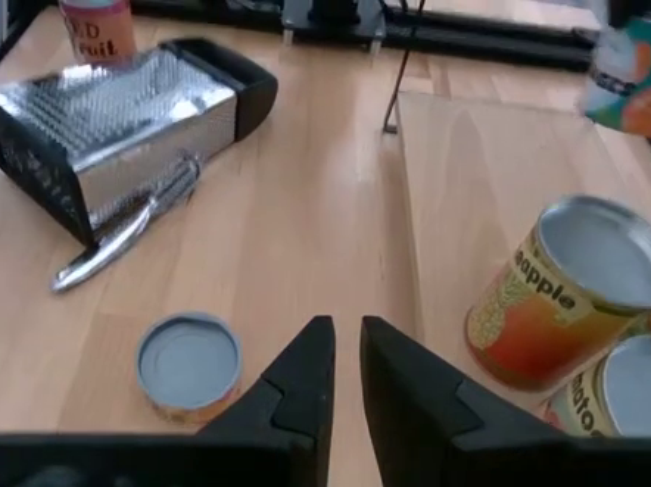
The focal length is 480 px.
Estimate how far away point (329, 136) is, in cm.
48.3
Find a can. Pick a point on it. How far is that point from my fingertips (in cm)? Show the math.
Where the fingertips would meet: at (346, 347), depth ≈ 10.9 cm
Can: at (591, 272), depth ≈ 22.6 cm
Ahead = object depth - fingertip depth = 22.6 - 10.9 = 11.7 cm
Right of the fingertips ≈ 12.7 cm
Down from the fingertips ≈ -1.5 cm
Straight-line distance = sqrt(ahead^2 + right^2 + down^2) = sqrt(11.7^2 + 12.7^2 + (-1.5)^2) = 17.3 cm
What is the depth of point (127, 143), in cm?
34.8
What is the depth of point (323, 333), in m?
0.10
